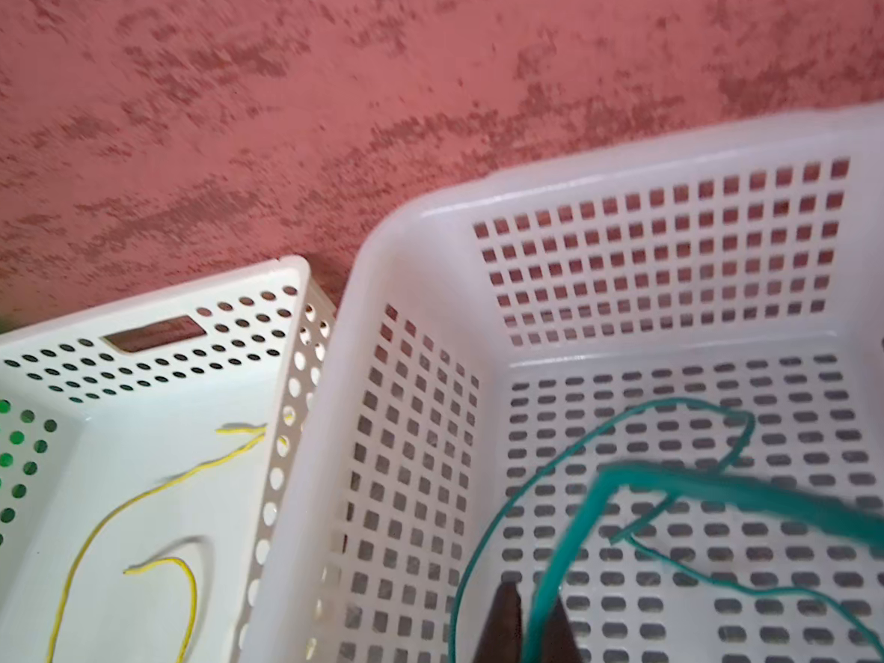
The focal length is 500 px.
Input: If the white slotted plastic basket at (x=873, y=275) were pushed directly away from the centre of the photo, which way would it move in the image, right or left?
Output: right
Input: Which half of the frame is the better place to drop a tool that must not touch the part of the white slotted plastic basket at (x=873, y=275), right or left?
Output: left
